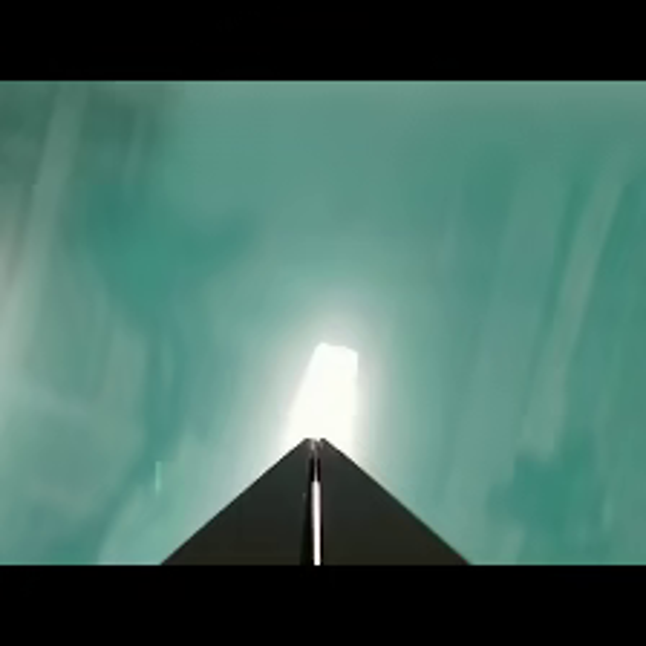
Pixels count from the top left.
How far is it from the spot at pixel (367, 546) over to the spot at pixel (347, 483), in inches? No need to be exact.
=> approximately 1 in
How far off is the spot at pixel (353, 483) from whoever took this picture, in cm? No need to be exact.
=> approximately 14 cm
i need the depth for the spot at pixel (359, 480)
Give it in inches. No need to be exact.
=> approximately 6 in
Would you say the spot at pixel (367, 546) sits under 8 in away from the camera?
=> yes
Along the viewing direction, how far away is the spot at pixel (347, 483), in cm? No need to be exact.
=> approximately 14 cm
